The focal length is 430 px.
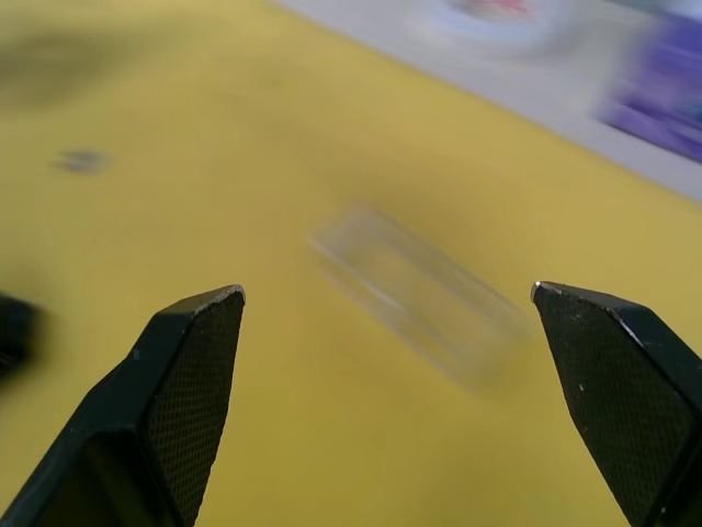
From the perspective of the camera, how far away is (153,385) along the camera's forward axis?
6.0 cm

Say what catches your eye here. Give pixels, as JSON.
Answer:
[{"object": "clear cover", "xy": [422, 294]}]

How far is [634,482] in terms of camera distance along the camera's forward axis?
0.067 meters

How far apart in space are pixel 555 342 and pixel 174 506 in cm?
8.0

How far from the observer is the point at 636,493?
67mm

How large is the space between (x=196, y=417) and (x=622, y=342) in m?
0.072

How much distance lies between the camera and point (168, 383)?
62 millimetres

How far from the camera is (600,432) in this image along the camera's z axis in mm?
76

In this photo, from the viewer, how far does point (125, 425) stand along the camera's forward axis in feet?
0.182

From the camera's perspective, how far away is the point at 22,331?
193 millimetres

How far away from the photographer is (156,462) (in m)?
0.059

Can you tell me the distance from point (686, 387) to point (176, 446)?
74 mm

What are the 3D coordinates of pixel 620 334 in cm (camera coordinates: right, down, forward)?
(4.5, 1.2, 7.1)

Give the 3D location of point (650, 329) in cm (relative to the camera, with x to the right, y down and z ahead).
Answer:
(4.9, 1.1, 6.9)
